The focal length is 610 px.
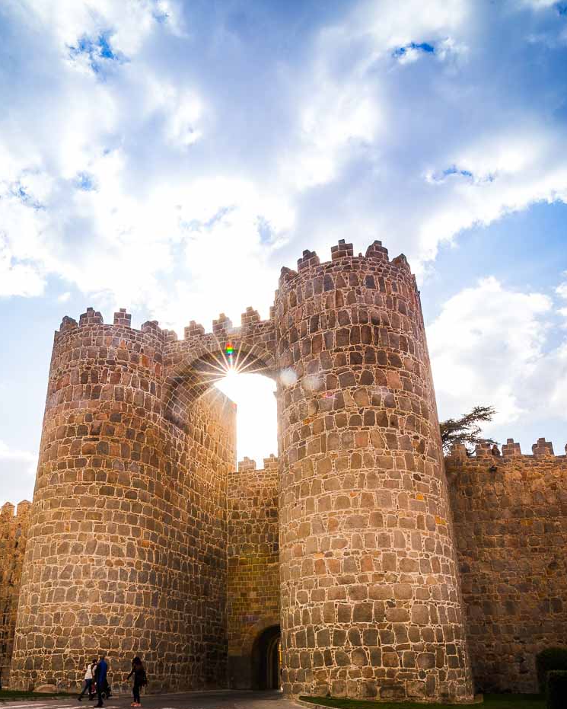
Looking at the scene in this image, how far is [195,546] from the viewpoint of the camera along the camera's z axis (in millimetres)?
23240

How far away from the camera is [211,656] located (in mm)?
22866

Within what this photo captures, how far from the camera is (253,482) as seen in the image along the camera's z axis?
26.7 meters

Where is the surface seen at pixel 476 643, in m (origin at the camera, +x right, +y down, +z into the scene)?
(6.29, 9.43, 19.46)

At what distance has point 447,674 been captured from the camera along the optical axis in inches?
565

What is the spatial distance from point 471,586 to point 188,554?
33.5ft

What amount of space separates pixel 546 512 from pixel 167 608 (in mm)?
13352

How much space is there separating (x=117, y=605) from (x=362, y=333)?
446 inches

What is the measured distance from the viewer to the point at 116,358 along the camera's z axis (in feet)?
71.0

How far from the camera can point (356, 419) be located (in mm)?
16885

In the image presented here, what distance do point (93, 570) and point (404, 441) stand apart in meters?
10.4

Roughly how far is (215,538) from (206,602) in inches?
108

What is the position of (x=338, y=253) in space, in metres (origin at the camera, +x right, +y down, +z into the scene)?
(1.67, -3.06, 19.47)

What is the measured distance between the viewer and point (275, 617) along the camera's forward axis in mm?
24110

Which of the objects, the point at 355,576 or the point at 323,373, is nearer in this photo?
the point at 355,576

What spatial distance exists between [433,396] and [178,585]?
37.0 feet

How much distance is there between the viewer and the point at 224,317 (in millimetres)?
23641

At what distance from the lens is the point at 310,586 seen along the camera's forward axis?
1566cm

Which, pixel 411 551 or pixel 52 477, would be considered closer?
pixel 411 551

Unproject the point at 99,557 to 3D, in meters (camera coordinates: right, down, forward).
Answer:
(-5.85, 6.43, 18.57)

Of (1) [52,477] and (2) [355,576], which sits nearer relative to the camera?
(2) [355,576]
